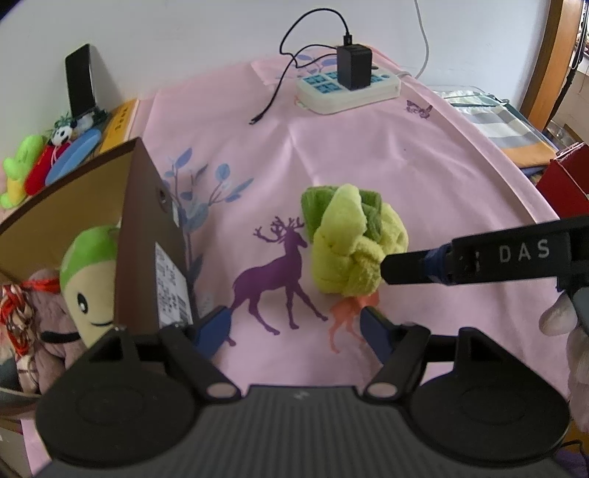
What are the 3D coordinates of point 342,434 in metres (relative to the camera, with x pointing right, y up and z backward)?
(0.008, -0.039, -0.046)

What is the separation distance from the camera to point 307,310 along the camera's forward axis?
0.23 metres

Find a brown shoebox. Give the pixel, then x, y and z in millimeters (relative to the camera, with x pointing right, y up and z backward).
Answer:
(144,235), at (-112, 6, -169)

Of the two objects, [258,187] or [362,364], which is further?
[258,187]

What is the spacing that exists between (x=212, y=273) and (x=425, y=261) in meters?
0.19

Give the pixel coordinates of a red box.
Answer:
[567, 183]

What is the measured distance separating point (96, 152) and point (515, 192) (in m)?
0.69

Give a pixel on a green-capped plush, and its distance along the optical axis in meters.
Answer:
(88,279), 0.135 meters

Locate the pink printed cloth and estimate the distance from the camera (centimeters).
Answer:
(423, 165), 31.0 centimeters

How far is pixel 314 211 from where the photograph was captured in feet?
0.77

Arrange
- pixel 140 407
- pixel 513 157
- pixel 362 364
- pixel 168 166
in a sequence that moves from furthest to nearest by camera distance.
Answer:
pixel 513 157
pixel 168 166
pixel 362 364
pixel 140 407

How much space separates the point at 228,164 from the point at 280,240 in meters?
0.14

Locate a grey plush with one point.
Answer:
[48,324]

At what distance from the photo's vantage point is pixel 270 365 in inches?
7.89

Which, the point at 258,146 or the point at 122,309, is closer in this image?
the point at 122,309

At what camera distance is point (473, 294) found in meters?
0.22

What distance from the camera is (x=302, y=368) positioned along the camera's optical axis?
0.20 m

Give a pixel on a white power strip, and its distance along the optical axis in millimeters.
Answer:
(348, 100), 372 millimeters

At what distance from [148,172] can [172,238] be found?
0.07m

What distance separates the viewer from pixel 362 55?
1.029ft

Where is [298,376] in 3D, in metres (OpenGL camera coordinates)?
(-0.004, -0.102, -0.195)

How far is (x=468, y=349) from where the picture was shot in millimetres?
73

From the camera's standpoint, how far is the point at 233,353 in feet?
0.67
